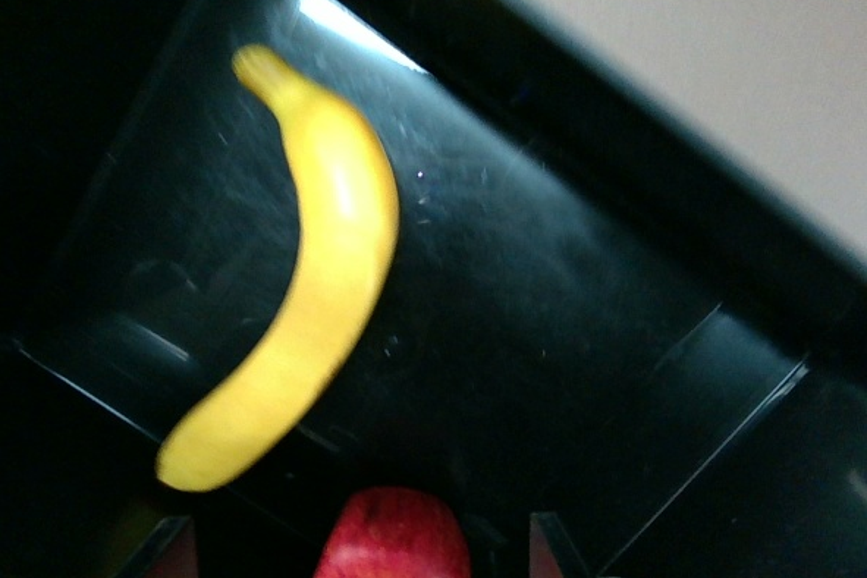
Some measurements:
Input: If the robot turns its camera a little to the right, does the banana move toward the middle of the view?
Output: no
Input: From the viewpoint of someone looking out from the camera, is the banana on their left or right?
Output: left
